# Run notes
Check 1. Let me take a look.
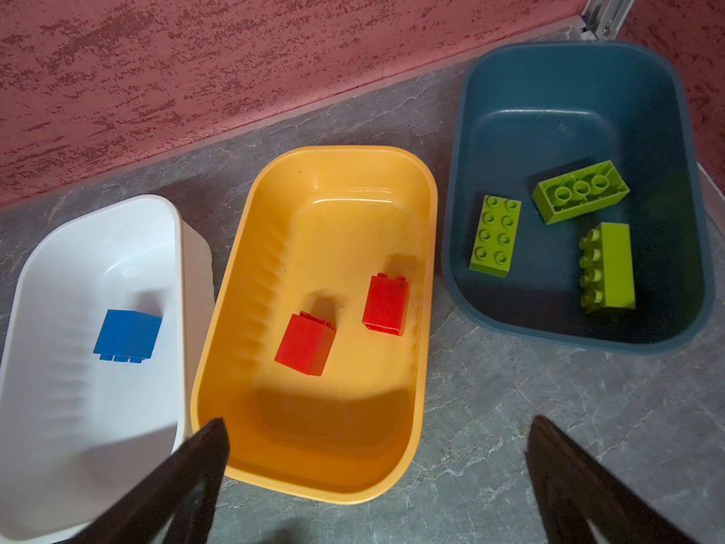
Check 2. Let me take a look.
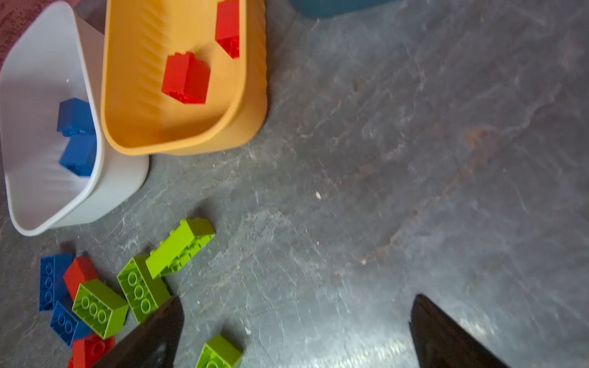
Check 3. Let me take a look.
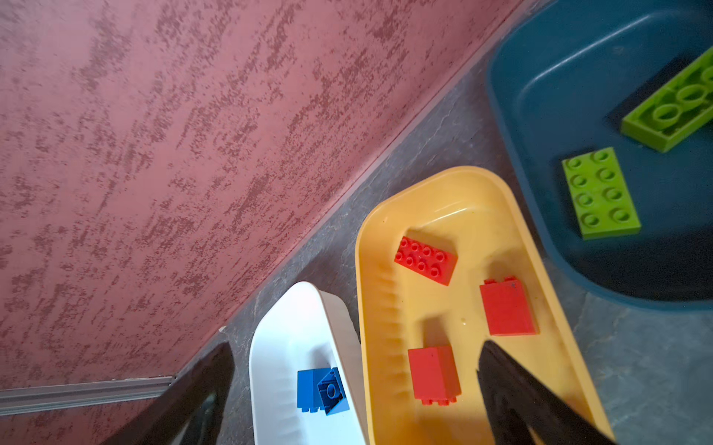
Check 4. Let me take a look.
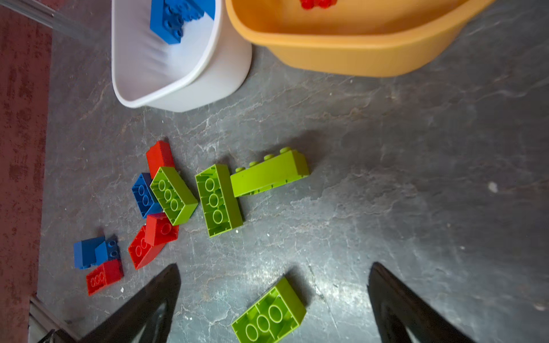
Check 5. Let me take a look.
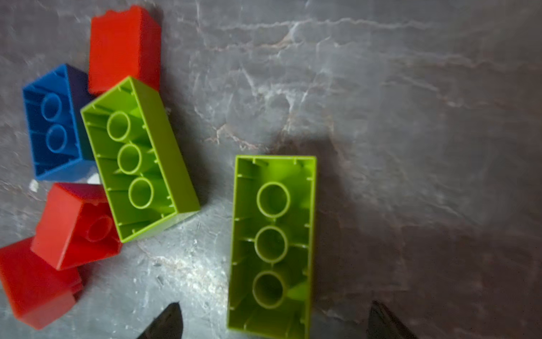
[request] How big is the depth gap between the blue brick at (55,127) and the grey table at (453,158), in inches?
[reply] 1.0
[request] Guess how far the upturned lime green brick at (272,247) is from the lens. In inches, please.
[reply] 3.7
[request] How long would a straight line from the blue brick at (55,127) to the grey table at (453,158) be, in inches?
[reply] 7.3
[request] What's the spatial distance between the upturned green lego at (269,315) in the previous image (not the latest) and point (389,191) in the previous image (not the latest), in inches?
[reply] 5.3
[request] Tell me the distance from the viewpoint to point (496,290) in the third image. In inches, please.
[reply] 8.4
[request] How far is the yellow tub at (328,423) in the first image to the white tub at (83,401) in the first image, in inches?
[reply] 9.6
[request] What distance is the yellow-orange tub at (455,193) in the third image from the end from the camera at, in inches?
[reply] 10.3
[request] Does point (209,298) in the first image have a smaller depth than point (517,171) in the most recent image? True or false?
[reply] false
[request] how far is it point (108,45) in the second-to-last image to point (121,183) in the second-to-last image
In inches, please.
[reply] 10.2
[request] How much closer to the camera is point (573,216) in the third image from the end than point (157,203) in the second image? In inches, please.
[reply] 2.5
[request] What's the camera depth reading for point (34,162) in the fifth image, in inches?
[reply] 4.8
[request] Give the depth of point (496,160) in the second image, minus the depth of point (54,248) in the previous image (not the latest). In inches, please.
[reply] -11.1
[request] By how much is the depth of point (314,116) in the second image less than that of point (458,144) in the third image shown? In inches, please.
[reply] 3.7
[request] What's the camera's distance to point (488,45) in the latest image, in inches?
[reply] 3.9
